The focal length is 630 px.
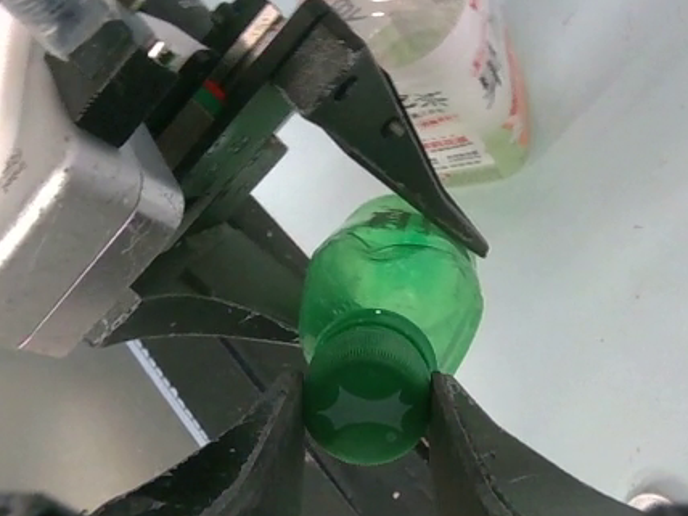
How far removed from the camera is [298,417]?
0.358 feet

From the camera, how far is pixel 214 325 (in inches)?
7.88

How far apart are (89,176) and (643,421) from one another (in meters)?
0.35

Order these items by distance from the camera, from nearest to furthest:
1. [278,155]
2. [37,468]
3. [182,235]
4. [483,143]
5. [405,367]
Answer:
[405,367] < [182,235] < [278,155] < [483,143] < [37,468]

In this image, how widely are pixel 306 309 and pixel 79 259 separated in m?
0.10

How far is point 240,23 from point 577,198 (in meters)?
0.29

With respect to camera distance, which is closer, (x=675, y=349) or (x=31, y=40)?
(x=31, y=40)

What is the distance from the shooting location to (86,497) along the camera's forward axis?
1.687 feet

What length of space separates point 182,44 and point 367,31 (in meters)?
0.12

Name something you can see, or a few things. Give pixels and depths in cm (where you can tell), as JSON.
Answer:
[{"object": "green bottle", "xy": [405, 269], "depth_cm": 19.0}, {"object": "green cap", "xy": [367, 393], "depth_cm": 13.6}, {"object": "clear bottle", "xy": [405, 20]}]

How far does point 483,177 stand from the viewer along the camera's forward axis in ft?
1.29

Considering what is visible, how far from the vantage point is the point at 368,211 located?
0.22 meters

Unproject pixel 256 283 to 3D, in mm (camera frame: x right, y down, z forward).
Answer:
(-30, 9, 221)

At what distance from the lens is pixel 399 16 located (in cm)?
25.2

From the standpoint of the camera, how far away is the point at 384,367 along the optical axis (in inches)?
5.34

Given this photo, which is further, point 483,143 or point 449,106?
point 483,143

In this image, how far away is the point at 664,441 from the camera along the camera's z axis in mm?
344

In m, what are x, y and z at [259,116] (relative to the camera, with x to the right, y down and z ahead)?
(-0.021, -0.036, 0.164)
